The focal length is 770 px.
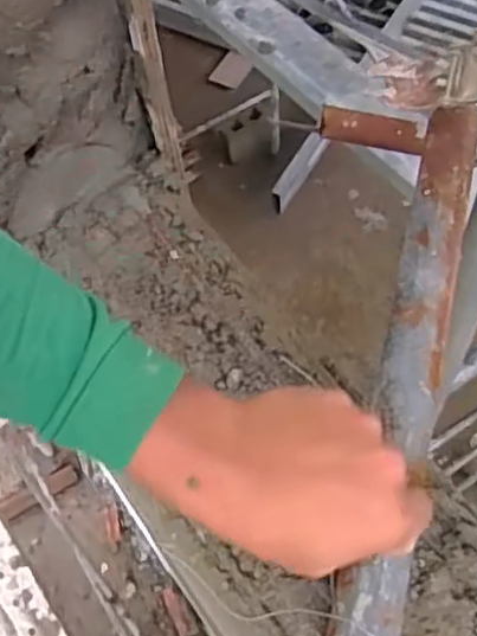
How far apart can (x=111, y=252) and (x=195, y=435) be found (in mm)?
376

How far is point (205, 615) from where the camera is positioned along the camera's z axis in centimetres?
279.1

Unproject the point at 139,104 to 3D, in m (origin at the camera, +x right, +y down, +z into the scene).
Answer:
(-0.096, -0.206, 0.727)

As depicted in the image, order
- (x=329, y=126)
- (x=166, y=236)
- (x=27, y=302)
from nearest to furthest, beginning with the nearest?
1. (x=27, y=302)
2. (x=166, y=236)
3. (x=329, y=126)

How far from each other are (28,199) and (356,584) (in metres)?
0.453

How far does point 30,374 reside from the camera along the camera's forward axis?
36.7 centimetres

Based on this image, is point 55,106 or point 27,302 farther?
point 55,106

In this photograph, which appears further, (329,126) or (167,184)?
(329,126)

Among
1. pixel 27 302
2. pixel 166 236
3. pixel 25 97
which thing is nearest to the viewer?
pixel 27 302

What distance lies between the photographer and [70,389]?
368 mm

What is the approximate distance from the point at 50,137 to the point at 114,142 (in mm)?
67

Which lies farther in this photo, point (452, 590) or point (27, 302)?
point (452, 590)

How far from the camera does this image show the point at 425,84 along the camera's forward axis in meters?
0.631

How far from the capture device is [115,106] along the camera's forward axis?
2.301ft

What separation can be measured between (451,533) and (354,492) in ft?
0.797

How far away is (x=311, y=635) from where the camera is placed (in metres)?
0.566

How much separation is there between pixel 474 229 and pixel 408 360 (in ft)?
0.589

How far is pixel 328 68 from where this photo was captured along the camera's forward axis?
1610 mm

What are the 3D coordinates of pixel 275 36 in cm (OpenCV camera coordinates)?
(8.4, -64.4, 171.6)

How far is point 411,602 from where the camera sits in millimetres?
569

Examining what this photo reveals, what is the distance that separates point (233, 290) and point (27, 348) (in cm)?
34.9

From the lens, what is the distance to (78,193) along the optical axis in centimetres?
73.6

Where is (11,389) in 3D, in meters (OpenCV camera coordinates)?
(-0.109, 0.034, 0.369)
